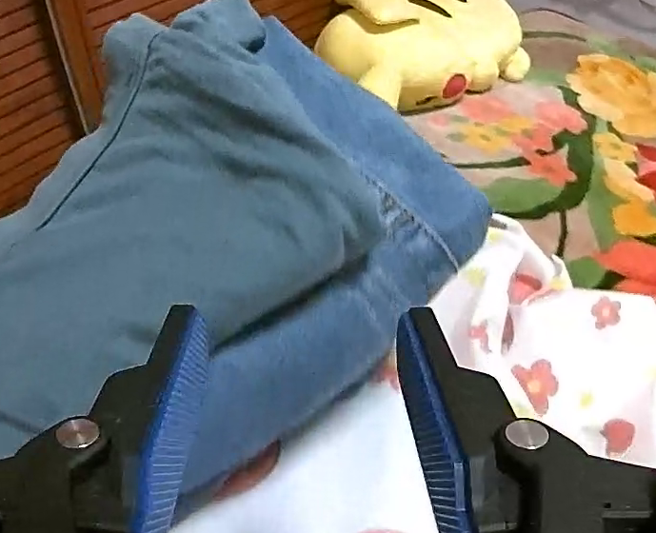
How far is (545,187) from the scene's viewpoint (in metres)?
0.716

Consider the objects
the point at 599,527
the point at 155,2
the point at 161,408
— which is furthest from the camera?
the point at 155,2

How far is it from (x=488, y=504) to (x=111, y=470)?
4.9 cm

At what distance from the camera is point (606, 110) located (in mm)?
848

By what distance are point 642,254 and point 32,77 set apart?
724 millimetres

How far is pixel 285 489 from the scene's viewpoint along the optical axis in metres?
0.234

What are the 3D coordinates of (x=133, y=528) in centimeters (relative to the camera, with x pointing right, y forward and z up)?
(-2.3, 6.8, -3.3)

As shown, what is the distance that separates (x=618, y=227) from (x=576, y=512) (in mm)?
669

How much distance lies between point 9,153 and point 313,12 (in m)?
0.519

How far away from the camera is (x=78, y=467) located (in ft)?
0.241

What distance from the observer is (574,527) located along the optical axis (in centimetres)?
6.7

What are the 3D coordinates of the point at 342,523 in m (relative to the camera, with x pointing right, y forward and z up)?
(0.007, 0.225, -0.100)

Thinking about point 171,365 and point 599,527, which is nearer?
point 599,527

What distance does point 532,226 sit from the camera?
0.667 meters

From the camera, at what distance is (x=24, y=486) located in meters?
0.070

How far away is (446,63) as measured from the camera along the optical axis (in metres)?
0.833

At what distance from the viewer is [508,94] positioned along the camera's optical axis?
2.882 ft

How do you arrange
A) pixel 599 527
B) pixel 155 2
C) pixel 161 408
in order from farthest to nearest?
pixel 155 2 > pixel 161 408 > pixel 599 527

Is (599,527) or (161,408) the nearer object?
(599,527)

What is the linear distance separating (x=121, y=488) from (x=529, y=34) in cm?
114.5

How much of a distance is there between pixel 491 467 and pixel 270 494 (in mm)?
170

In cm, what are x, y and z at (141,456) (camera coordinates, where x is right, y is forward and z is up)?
(-2.4, 7.8, -2.6)
